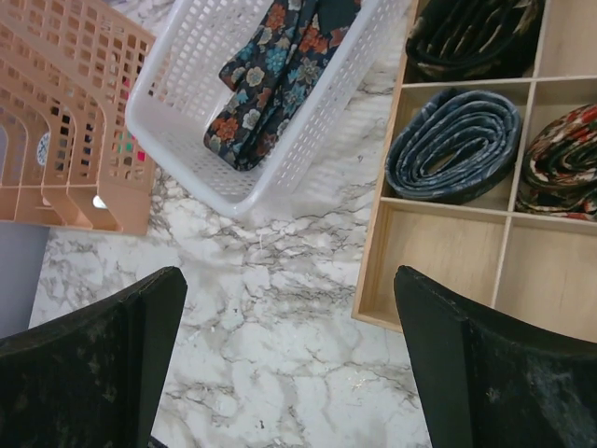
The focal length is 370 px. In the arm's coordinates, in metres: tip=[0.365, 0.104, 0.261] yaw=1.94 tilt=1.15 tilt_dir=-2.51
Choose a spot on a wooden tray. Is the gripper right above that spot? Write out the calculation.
Wooden tray: pixel (525, 265)
Where the gripper would land: (421, 289)
Gap right in the picture ~ 0.090 m
Gap up in the picture ~ 0.019 m
Picture right, in the arm's axes = (cos(yaw), sin(yaw)) = (cos(1.94), sin(1.94)) = (-0.361, 0.933)
Picture up, in the arm's axes = (-sin(yaw), cos(yaw)) = (-0.933, -0.361)
Move = gap right * picture right + gap up * picture up = 0.090 * (-0.361, 0.933) + 0.019 * (-0.933, -0.361) = (-0.050, 0.077) m
Goal = tip + move = (0.365, 0.104) + (-0.050, 0.077) = (0.315, 0.181) m
Length of the move = sqrt((-0.050)**2 + 0.077**2) = 0.092 m
Lined up (within 0.02 m)? 0.092 >= 0.02, so no
